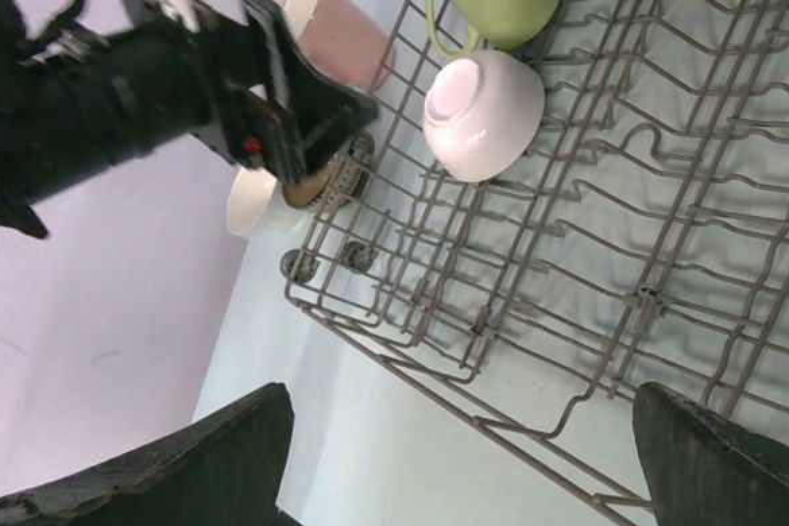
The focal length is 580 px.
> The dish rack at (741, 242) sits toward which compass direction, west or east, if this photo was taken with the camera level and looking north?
east
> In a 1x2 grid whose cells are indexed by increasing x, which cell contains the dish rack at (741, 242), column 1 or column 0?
column 1
